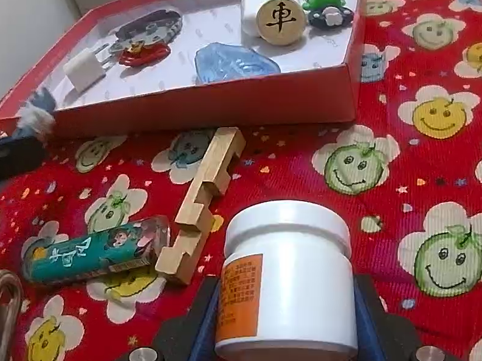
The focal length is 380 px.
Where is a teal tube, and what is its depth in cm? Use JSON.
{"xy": [95, 256], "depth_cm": 14.8}
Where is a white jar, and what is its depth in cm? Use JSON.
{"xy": [289, 286], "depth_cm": 9.2}
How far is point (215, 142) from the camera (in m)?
0.170
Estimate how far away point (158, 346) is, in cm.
7.8
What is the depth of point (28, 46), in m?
1.148
